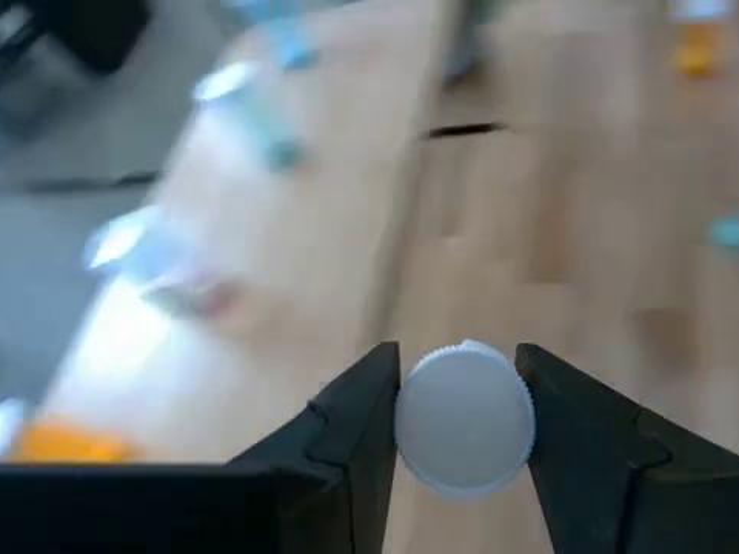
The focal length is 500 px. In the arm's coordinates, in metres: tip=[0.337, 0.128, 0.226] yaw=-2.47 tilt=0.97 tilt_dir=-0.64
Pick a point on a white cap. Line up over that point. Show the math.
White cap: at (464, 419)
Where the gripper would land: (466, 368)
Offset right in the picture ≈ 0.003 m
Offset up in the picture ≈ -0.017 m
Picture right, in the arm's axes = (cos(yaw), sin(yaw)) = (cos(-2.47), sin(-2.47)) = (-0.783, -0.622)
Picture up, in the arm's axes = (-sin(yaw), cos(yaw)) = (0.622, -0.783)
Move = offset right * picture right + offset up * picture up = 0.003 * (-0.783, -0.622) + (-0.017) * (0.622, -0.783) = (-0.013, 0.011) m
Target = tip + move = (0.337, 0.128) + (-0.013, 0.011) = (0.324, 0.139) m
Length of the move = sqrt((-0.013)^2 + 0.011^2) = 0.017 m
Lined up to begin with (within 0.02 m)? 0.017 < 0.02, so yes
